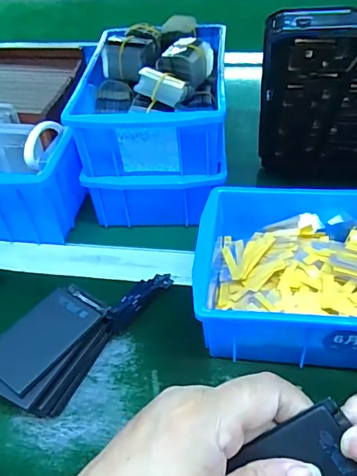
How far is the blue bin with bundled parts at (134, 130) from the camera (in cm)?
43.0
